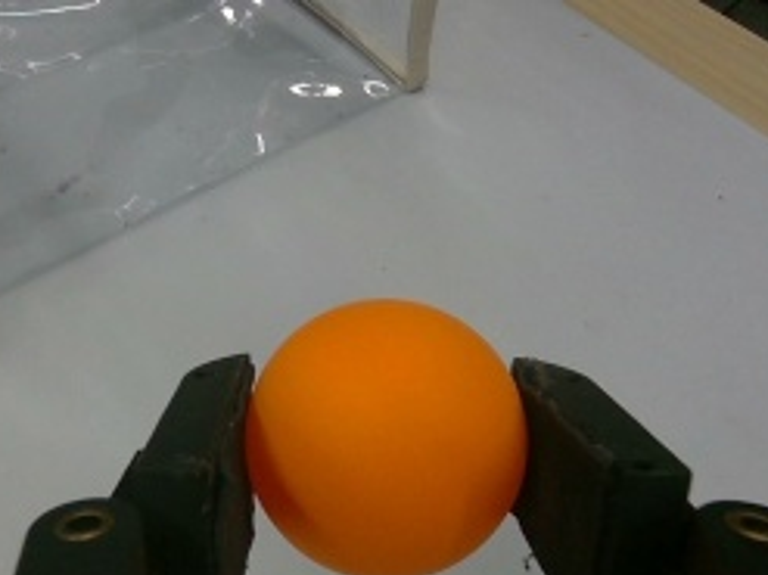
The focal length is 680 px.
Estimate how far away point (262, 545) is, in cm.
20.3
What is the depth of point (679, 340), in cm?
24.3
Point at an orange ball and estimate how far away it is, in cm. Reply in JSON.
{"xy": [387, 427], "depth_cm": 7.7}
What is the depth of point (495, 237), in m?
0.265
